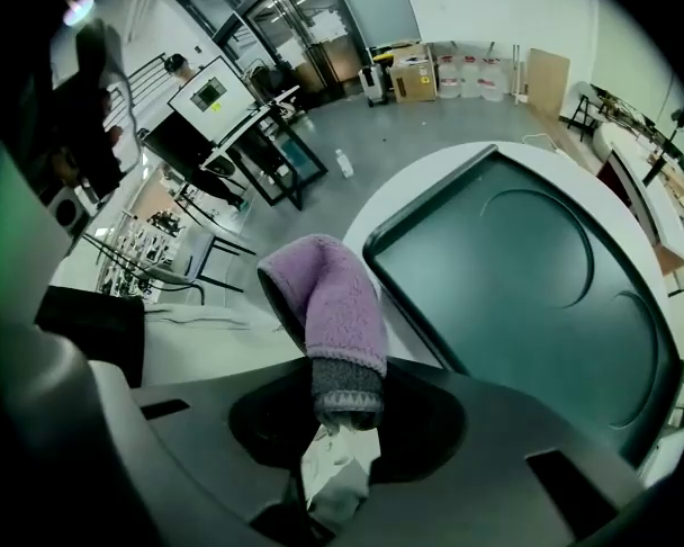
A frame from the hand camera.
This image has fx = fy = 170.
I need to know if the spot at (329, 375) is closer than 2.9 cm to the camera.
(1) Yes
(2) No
2
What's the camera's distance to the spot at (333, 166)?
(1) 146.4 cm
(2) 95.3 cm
1
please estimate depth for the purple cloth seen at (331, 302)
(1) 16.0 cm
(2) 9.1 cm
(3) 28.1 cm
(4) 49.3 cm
2
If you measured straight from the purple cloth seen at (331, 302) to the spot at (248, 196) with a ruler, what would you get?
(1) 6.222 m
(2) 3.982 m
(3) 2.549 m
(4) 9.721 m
3
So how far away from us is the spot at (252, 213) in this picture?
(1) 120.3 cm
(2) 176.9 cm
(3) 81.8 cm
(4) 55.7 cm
2
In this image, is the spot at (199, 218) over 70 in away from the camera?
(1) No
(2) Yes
2
